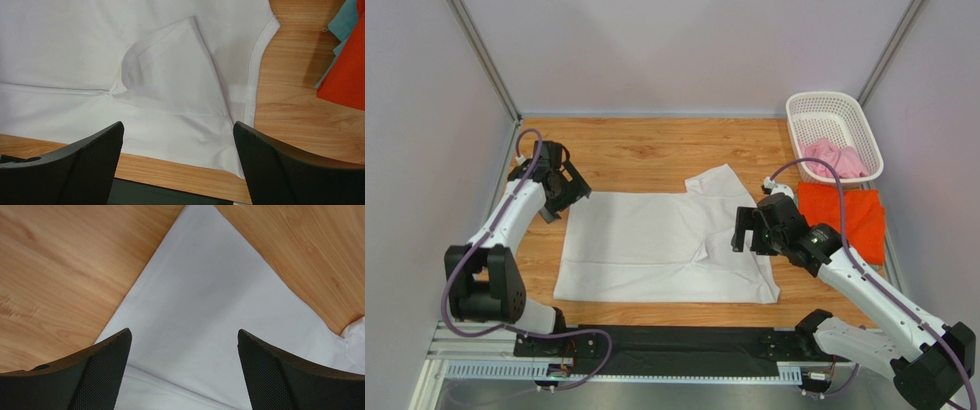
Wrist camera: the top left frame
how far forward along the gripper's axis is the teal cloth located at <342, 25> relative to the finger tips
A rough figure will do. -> 4 in
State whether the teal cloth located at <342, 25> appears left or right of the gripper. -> right
